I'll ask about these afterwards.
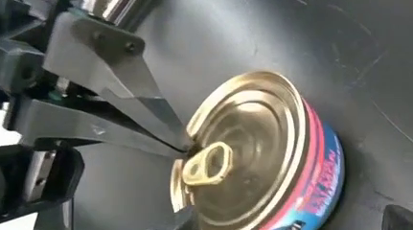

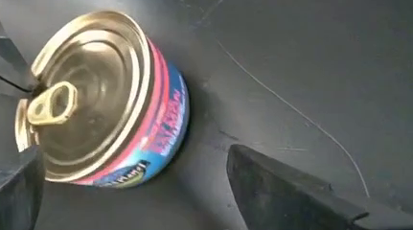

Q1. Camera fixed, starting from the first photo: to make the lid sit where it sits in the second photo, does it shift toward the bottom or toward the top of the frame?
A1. toward the top

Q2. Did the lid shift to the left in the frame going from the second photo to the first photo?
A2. no

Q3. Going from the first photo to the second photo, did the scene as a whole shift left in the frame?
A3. yes

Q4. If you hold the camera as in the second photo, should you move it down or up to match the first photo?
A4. up

